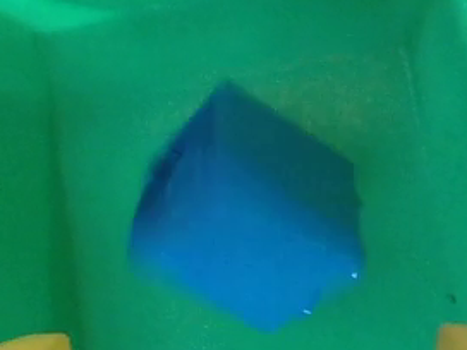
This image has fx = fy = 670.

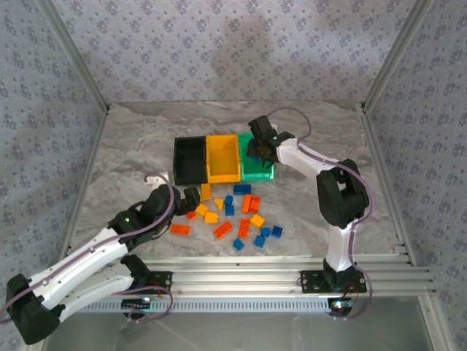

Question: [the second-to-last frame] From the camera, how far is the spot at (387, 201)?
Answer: 17.1 cm

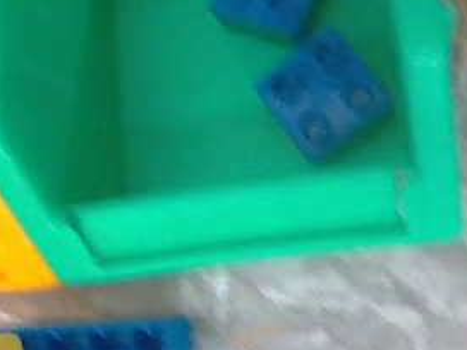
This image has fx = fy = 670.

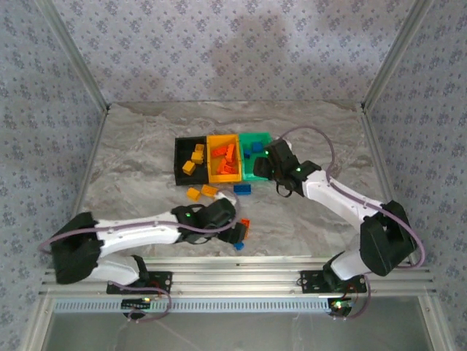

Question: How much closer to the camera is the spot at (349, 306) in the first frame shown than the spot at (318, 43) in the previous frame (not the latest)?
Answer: 3.0 cm

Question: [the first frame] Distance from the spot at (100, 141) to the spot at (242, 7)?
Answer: 5.4 cm

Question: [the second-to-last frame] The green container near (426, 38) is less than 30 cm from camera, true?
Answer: yes

